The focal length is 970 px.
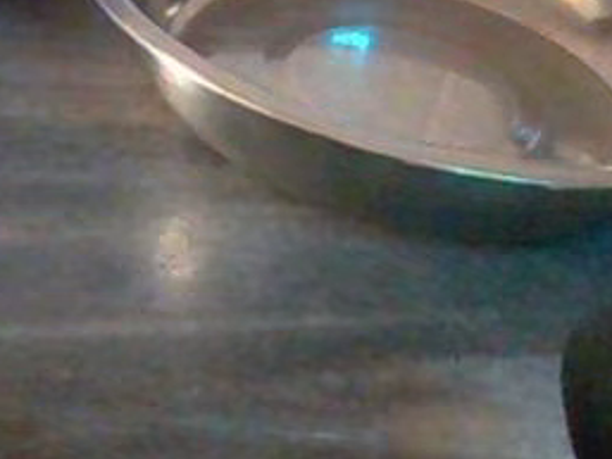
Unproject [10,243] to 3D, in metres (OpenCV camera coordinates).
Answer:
(-0.050, 0.002, 0.162)

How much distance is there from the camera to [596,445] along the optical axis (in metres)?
0.10

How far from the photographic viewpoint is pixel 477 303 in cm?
17.3

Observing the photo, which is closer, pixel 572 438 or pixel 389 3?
pixel 572 438

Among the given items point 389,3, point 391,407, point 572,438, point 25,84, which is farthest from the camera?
point 389,3

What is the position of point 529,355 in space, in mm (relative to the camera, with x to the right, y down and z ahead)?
(37, 21, 165)

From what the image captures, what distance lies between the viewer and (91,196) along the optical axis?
0.17 m

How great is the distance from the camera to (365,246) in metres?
0.18

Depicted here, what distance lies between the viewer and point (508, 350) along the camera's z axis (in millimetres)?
165

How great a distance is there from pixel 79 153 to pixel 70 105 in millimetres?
16

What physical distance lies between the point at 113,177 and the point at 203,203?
1.8 cm

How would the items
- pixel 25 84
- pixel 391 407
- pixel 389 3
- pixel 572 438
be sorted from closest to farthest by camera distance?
pixel 572 438, pixel 391 407, pixel 25 84, pixel 389 3

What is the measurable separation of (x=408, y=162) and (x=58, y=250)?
0.06m

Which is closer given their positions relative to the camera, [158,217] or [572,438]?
[572,438]

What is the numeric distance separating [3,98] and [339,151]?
78 mm

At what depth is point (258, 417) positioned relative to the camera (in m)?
0.14

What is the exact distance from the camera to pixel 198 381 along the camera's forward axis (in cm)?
14.7

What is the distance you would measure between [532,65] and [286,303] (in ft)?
0.36

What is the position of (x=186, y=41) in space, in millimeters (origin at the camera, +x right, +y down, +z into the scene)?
(-27, -43, 223)

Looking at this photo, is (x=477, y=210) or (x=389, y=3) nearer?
(x=477, y=210)

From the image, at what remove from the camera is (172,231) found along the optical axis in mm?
172

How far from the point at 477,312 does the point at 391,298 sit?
1.5 cm

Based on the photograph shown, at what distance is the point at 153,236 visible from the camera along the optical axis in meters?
0.17
